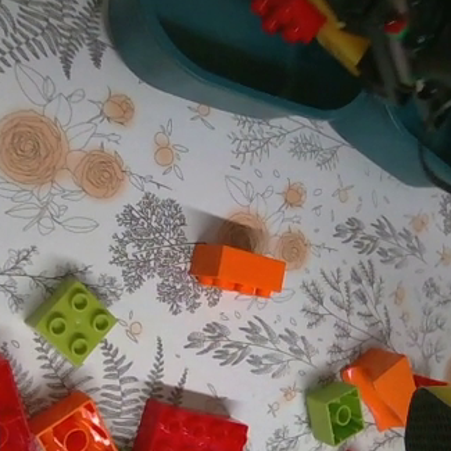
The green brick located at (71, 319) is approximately 3.4 cm in width.
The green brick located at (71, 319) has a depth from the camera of 27.1 cm.
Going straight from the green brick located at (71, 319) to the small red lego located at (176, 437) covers 9.4 cm.
